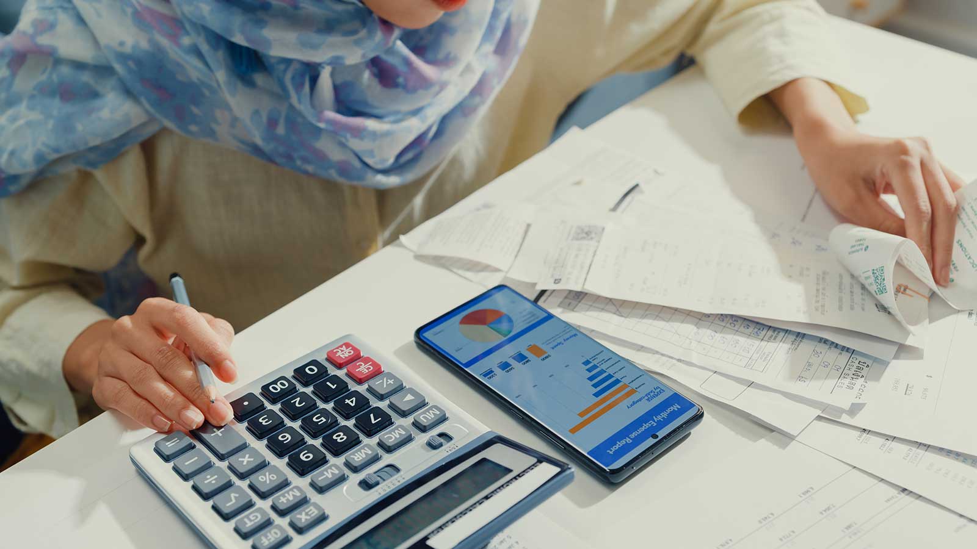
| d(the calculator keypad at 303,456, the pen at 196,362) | 10.1 cm |
